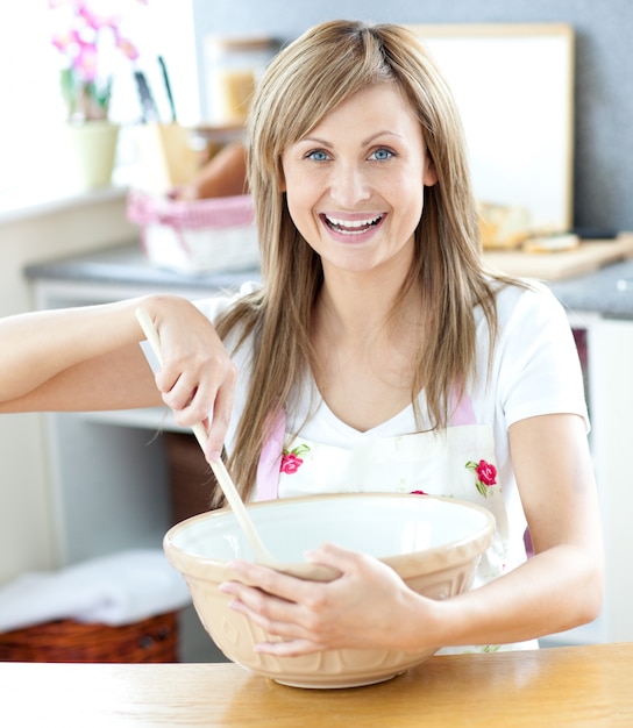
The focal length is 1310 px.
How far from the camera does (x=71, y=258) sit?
2.81 meters

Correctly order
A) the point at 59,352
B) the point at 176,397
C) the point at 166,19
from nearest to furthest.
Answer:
the point at 176,397, the point at 59,352, the point at 166,19

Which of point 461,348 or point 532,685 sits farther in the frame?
point 461,348

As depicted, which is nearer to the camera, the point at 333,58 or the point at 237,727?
the point at 237,727

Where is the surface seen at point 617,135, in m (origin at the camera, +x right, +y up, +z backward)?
(0.60, 0.46, -2.60)

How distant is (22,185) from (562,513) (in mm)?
1934

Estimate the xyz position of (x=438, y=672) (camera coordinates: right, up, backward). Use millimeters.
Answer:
(104, -265, -1120)

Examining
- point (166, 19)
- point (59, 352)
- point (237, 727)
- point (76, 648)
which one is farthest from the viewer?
point (166, 19)

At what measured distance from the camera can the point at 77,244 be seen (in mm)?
2867

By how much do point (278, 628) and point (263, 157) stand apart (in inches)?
26.2

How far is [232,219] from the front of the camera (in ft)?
8.32

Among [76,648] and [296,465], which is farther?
[76,648]

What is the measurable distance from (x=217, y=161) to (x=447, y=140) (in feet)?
3.91

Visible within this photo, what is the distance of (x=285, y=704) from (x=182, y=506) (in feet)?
6.03

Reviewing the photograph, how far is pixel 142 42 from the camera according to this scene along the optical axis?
3180 mm

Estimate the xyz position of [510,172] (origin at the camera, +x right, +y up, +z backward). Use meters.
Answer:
(0.40, 0.39, -2.68)

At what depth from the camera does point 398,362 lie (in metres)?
1.55

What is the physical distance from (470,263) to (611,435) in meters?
0.71

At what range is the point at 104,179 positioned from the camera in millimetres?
2941

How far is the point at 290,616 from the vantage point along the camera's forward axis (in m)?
1.00

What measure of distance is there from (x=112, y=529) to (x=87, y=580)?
31 cm

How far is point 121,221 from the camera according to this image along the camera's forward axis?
2992mm

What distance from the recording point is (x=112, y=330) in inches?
57.5
